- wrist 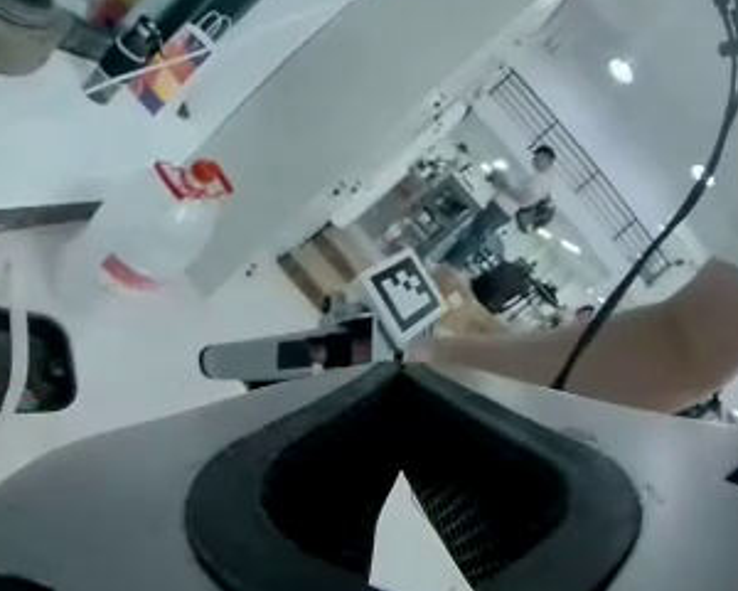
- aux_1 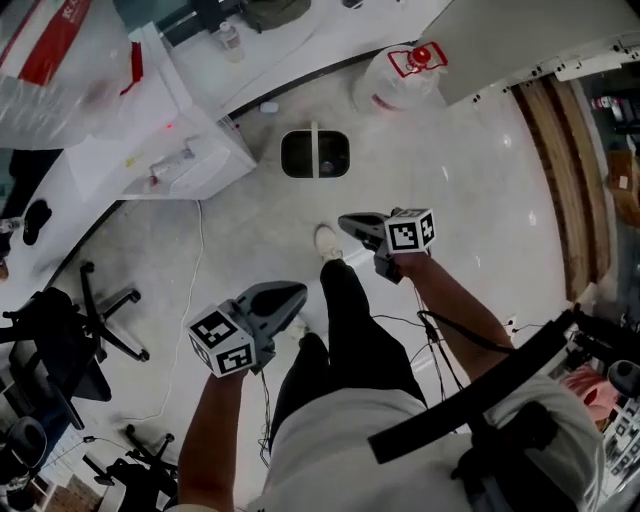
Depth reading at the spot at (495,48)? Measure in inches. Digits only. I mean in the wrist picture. 41.8
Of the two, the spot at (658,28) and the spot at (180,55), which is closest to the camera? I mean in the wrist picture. spot at (180,55)
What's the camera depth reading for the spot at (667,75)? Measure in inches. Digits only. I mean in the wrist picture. 80.9
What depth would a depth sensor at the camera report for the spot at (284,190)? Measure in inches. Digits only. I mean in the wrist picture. 46.4
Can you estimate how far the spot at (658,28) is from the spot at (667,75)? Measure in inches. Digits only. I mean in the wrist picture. 18.0
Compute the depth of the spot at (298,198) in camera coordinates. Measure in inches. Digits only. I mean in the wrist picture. 46.3
